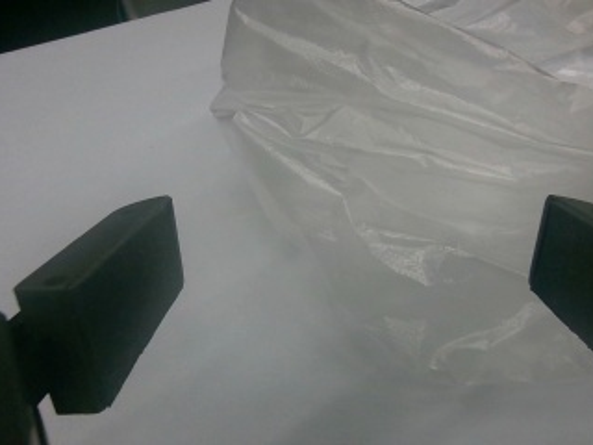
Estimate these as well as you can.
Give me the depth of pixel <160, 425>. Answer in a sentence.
From the viewpoint of this photo, pixel <160, 425> is 0.136 meters away.
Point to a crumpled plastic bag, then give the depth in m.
<453, 186>, 0.140 meters
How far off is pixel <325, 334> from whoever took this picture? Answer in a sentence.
Pixel <325, 334> has a depth from the camera of 0.152 meters.
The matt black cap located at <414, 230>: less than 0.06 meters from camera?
I can't answer that: there isn't a matt black cap in the photo.
